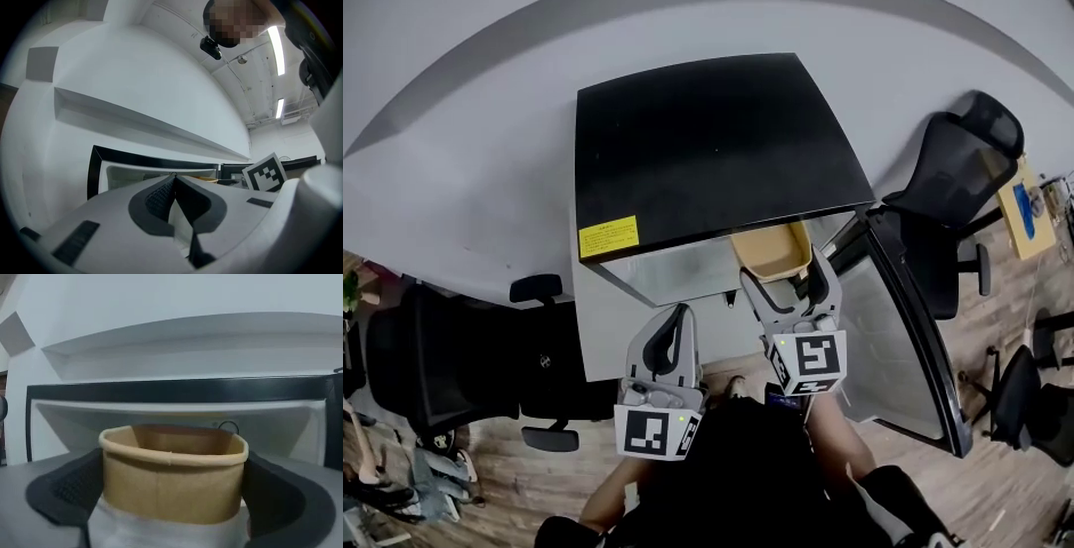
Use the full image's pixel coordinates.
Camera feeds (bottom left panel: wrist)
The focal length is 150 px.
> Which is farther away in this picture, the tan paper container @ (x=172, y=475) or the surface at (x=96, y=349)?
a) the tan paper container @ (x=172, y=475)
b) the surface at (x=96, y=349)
b
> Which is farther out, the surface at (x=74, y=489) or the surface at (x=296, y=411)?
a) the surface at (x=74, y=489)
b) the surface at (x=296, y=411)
b
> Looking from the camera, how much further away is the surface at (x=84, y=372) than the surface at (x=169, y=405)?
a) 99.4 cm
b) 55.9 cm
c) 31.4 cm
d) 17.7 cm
b
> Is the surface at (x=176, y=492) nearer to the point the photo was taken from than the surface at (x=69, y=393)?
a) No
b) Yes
b
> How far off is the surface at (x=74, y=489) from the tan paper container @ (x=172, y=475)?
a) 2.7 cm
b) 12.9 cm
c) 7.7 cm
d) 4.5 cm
d
